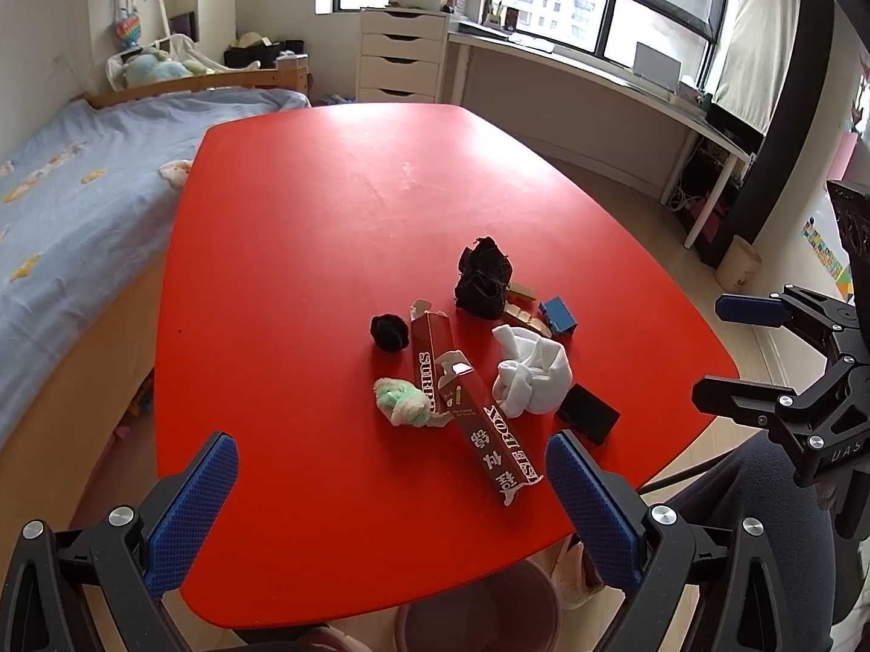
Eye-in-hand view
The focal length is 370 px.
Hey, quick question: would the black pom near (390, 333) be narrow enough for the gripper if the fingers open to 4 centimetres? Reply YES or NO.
YES
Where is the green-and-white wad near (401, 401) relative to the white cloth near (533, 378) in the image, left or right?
left
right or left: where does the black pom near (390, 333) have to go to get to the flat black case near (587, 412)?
right
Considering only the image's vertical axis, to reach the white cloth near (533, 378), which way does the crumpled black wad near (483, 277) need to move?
down
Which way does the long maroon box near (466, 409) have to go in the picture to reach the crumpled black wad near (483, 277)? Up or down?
up
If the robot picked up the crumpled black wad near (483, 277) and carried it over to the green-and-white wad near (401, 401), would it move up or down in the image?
down
